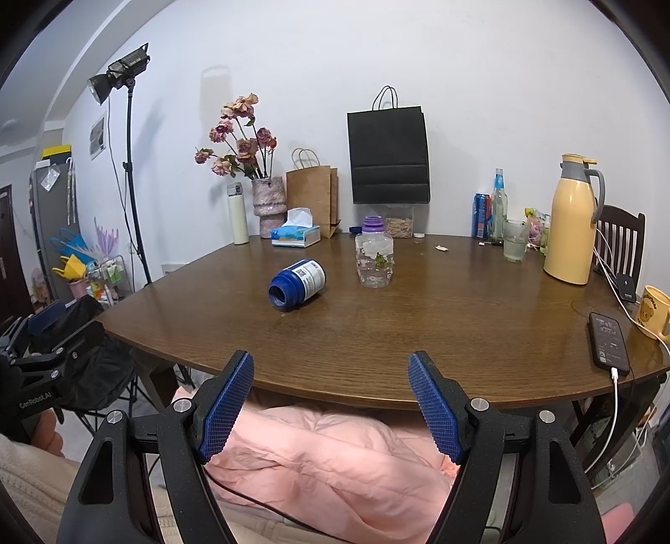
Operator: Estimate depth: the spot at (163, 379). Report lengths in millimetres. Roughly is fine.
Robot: 526
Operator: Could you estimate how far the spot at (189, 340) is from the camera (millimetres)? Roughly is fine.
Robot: 344
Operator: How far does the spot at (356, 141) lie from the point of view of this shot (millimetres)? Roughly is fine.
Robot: 750
